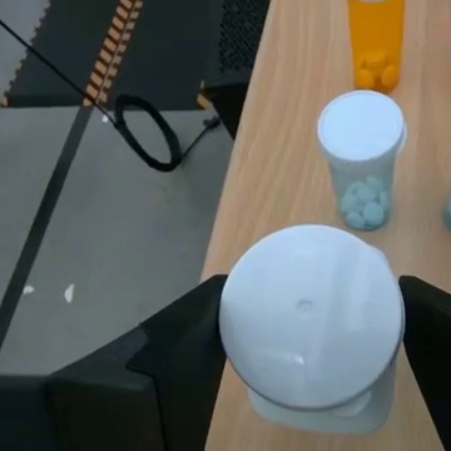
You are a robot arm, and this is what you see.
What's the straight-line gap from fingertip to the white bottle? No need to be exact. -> approx. 0.03 meters
